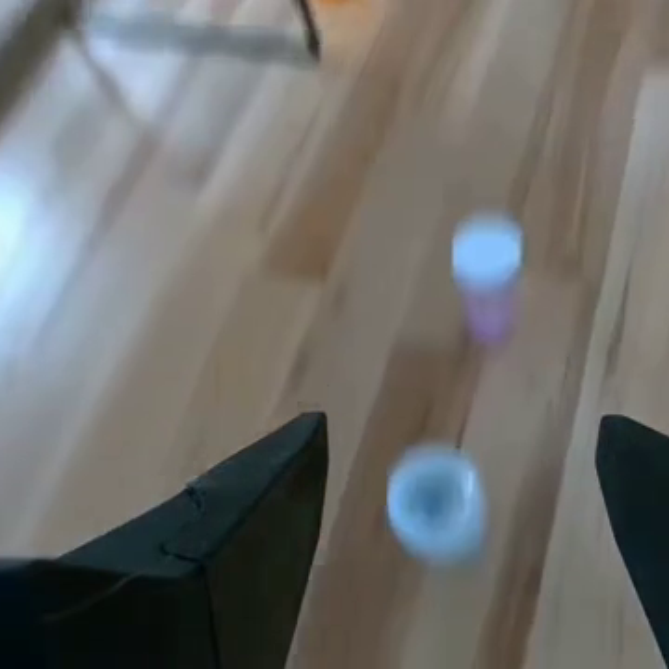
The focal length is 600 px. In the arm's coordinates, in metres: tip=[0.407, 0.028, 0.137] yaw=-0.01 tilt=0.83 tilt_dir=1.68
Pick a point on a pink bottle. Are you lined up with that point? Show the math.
Pink bottle: at (485, 279)
Where the gripper would land if it went straight down: (496, 554)
Error right in the image ≈ 0.002 m
Error up in the image ≈ 0.088 m
Image right, in the arm's axes = (cos(yaw), sin(yaw)) = (cos(-0.01), sin(-0.01)) = (1.000, -0.010)
Image up, in the arm's axes = (-sin(yaw), cos(yaw)) = (0.010, 1.000)
Move = error right · image right + error up · image up = 0.002 · (1.000, -0.010) + 0.088 · (0.010, 1.000) = (0.003, 0.088) m
Target = tip + move = (0.407, 0.028) + (0.003, 0.088) = (0.410, 0.116) m
Length of the move = √(0.003² + 0.088²) = 0.088 m
Lined up (within 0.02 m)? 0.088 ≥ 0.02, so no
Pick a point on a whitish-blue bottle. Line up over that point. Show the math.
Whitish-blue bottle: at (435, 502)
Where the gripper would land if it went straight down: (496, 554)
Error right in the image ≈ -0.018 m
Error up in the image ≈ 0.008 m
Image right, in the arm's axes = (cos(yaw), sin(yaw)) = (cos(-0.01), sin(-0.01)) = (1.000, -0.010)
Image up, in the arm's axes = (-sin(yaw), cos(yaw)) = (0.010, 1.000)
Move = error right · image right + error up · image up = -0.018 · (1.000, -0.010) + 0.008 · (0.010, 1.000) = (-0.018, 0.008) m
Target = tip + move = (0.407, 0.028) + (-0.018, 0.008) = (0.389, 0.036) m
Length of the move = √((-0.018)² + 0.008²) = 0.01970 m
Lined up before the move (within 0.02 m)? 0.01970 < 0.02, so yes
